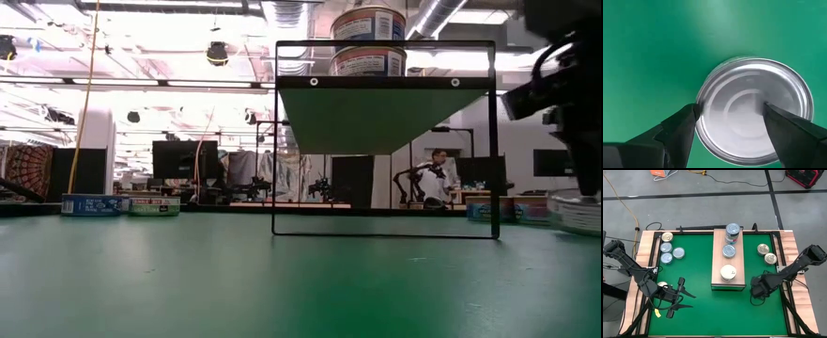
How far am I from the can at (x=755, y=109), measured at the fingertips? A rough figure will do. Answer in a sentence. Distance is 2 cm.
